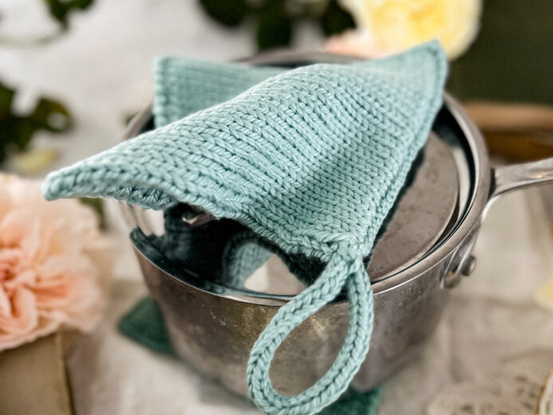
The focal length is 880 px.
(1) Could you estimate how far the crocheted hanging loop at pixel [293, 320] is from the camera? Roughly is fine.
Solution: Around 37cm
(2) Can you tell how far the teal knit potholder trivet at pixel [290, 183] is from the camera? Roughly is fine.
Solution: Around 40cm
